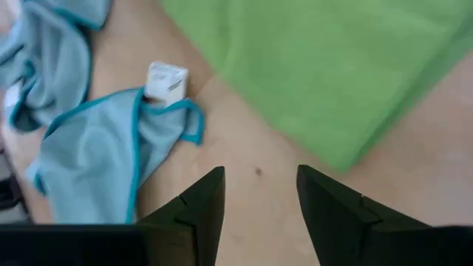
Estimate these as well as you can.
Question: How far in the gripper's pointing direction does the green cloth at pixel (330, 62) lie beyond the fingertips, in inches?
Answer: 3.2 inches

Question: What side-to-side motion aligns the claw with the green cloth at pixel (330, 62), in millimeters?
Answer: 56 millimeters to the right

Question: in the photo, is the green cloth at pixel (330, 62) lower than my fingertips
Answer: no

